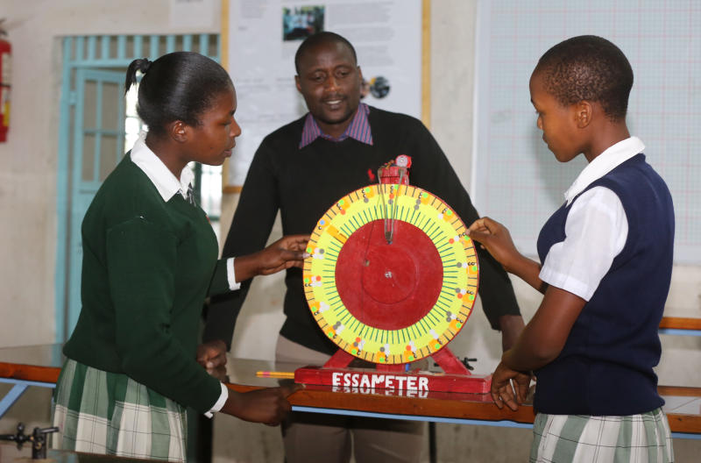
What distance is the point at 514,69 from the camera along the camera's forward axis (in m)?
3.32

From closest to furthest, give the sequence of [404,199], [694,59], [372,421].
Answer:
1. [404,199]
2. [372,421]
3. [694,59]

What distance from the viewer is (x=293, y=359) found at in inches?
91.0

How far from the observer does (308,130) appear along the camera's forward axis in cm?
228

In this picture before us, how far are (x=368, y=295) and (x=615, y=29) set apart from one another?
6.76 feet

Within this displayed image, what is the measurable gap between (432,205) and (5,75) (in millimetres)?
3608

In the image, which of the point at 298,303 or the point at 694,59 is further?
the point at 694,59

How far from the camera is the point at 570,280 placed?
4.40 feet

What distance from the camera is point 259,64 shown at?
3639 mm

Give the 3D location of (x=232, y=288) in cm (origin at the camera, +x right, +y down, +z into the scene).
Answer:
(-33, 16, 204)

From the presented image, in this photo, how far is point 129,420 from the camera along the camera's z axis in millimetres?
1579

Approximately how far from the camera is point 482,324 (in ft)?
11.2

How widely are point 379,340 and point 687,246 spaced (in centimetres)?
197

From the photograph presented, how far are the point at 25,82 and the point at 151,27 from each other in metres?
1.02

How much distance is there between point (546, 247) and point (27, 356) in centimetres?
157

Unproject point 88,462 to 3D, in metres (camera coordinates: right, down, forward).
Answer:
(-0.41, 0.36, 1.14)

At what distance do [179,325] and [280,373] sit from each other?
49cm

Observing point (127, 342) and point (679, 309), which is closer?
point (127, 342)

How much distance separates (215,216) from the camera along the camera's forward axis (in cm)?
747

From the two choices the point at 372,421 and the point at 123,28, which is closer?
the point at 372,421

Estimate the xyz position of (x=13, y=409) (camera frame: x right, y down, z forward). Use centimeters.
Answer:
(-201, 106, 434)

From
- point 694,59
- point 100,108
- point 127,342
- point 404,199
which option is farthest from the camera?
point 100,108

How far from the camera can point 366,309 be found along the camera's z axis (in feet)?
6.02
